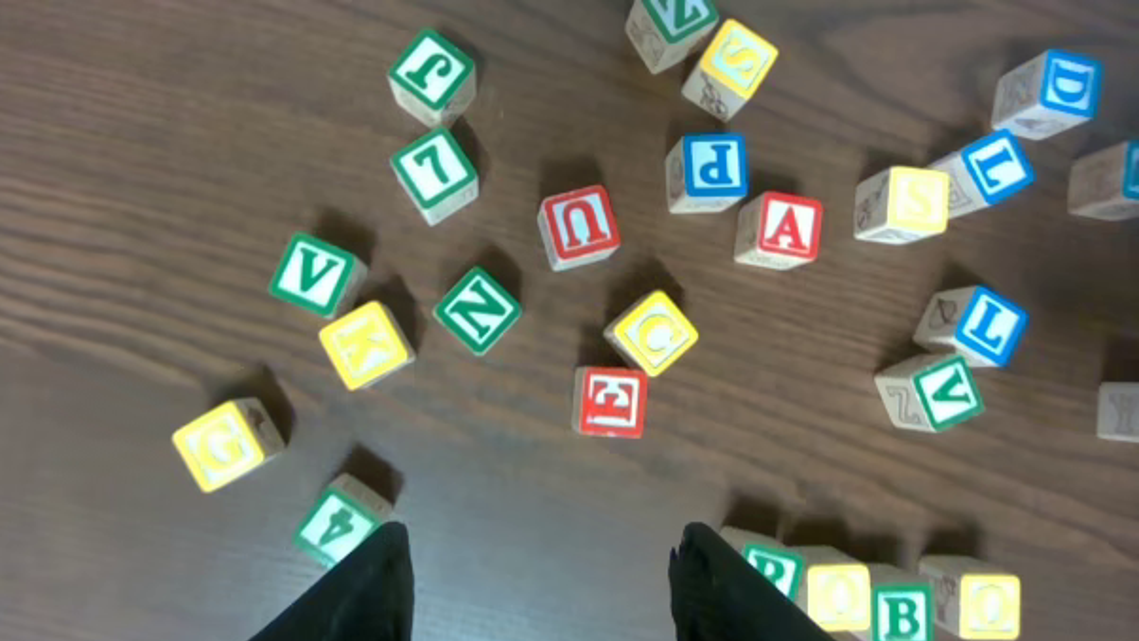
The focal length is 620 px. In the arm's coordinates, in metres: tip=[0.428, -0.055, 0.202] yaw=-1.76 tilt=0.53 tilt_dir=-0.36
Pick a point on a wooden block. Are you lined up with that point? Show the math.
Wooden block: at (227, 441)
Going straight down, the gripper lands at: (493, 438)
Error right in the picture ≈ -0.116 m
Error up in the picture ≈ 0.001 m
Picture right, in the arm's axes = (cos(yaw), sin(yaw)) = (cos(-1.76), sin(-1.76)) = (-0.188, -0.982)
Picture up, in the arm's axes = (-sin(yaw), cos(yaw)) = (0.982, -0.188)
Move = error right · picture right + error up · picture up = -0.116 · (-0.188, -0.982) + 0.001 · (0.982, -0.188) = (0.023, 0.114) m
Goal = tip + move = (0.428, -0.055) + (0.023, 0.114) = (0.451, 0.059) m
Distance to move = √(0.023² + 0.114²) = 0.116 m
Lined up (within 0.02 m)? 0.116 ≥ 0.02, so no
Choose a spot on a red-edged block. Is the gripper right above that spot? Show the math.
Red-edged block: at (578, 224)
Going straight down, the gripper lands at: (493, 438)
Error right in the picture ≈ 0.036 m
Error up in the picture ≈ 0.100 m
Picture right, in the arm's axes = (cos(yaw), sin(yaw)) = (cos(-1.76), sin(-1.76)) = (-0.188, -0.982)
Picture up, in the arm's axes = (-sin(yaw), cos(yaw)) = (0.982, -0.188)
Move = error right · picture right + error up · picture up = 0.036 · (-0.188, -0.982) + 0.100 · (0.982, -0.188) = (0.091, -0.054) m
Goal = tip + move = (0.428, -0.055) + (0.091, -0.054) = (0.519, -0.109) m
Distance to move = √(0.091² + (-0.054)²) = 0.106 m
Lined up (within 0.02 m)? 0.106 ≥ 0.02, so no
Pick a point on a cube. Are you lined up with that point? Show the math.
Cube: at (1049, 93)
Going straight down, the gripper lands at: (493, 438)
Error right in the picture ≈ 0.270 m
Error up in the picture ≈ 0.172 m
Picture right, in the arm's axes = (cos(yaw), sin(yaw)) = (cos(-1.76), sin(-1.76)) = (-0.188, -0.982)
Picture up, in the arm's axes = (-sin(yaw), cos(yaw)) = (0.982, -0.188)
Move = error right · picture right + error up · picture up = 0.270 · (-0.188, -0.982) + 0.172 · (0.982, -0.188) = (0.118, -0.297) m
Goal = tip + move = (0.428, -0.055) + (0.118, -0.297) = (0.546, -0.352) m
Distance to move = √(0.118² + (-0.297)²) = 0.320 m
Lined up (within 0.02 m)? 0.320 ≥ 0.02, so no
